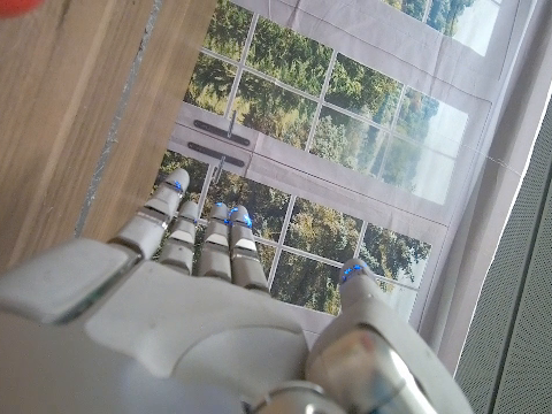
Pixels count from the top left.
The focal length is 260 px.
- which one closer to camera, point (x=47, y=193) or point (x=212, y=66)?
- point (x=47, y=193)
- Is point (x=546, y=271) farther from the camera than point (x=268, y=64)?
- yes
- How far from the camera would you say point (x=439, y=119) is, in centimeters? Round it.
- 69 centimeters
- Work out how far point (x=246, y=56) is from the camera's viewpoint. I need it in centimeters. Round it.
- 58 centimeters
- Tell me the distance from the viewpoint to point (x=549, y=219). I need it in centimeters. Round it.
- 121 centimeters
- How far is it from point (x=246, y=56) over to point (x=546, y=271), in centimeters? Round it.
- 146 centimeters
